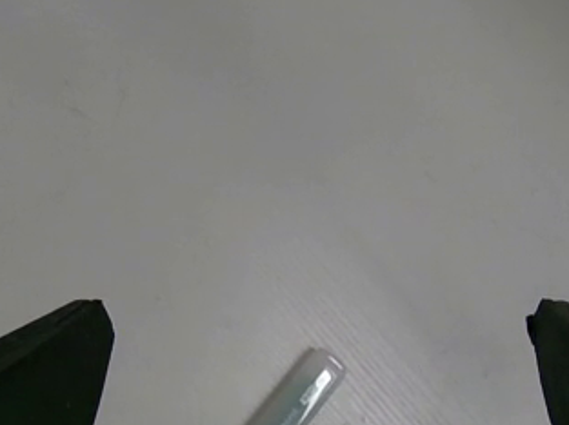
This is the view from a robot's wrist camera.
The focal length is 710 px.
Can you see whether pixel <346, 329> or pixel <471, 40> is farther from the camera? Answer in a sentence.
Answer: The more distant is pixel <471, 40>.
Which is at less depth: pixel <353, 160> or pixel <24, 233>? Answer in a sentence.
Answer: That's pixel <24, 233>.
Check: pixel <240, 278> nearer than 20 centimetres to camera? Yes or no?
Answer: No.
Estimate depth: pixel <419, 287>. Report lengths in centimetres. Answer in a sentence.
Answer: It's roughly 44.4 centimetres from the lens.
Could you check if pixel <48, 146> is closer to the camera than 70 centimetres? Yes or no?
Answer: Yes.
